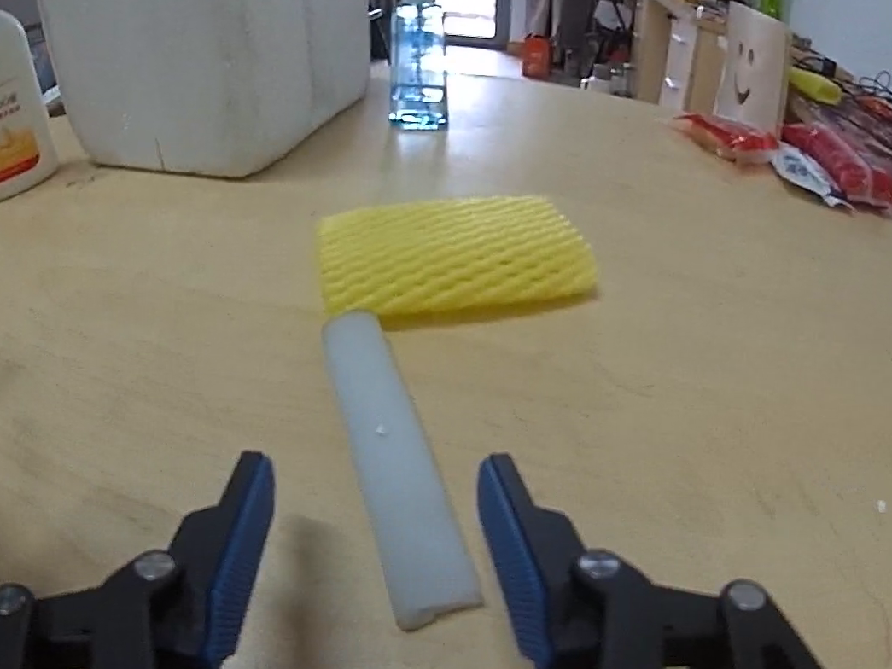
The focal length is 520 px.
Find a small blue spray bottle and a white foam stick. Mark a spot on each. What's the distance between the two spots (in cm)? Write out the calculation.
Small blue spray bottle: at (420, 66), depth ≈ 30.5 cm
White foam stick: at (404, 483), depth ≈ 13.2 cm
Offset in the image plane ≈ 21.1 cm
Depth offset = 30.5 - 13.2 = 17.3 cm
Straight-line distance = √(offset in the image plane² + depth offset²) = √(21.1² + 17.3²) = 27.3 cm
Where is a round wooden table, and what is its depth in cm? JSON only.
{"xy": [758, 432], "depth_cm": 14.7}
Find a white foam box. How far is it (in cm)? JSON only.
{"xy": [212, 40], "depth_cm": 22.5}
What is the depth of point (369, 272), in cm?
18.8
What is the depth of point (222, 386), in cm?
17.3
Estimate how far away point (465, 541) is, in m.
0.13
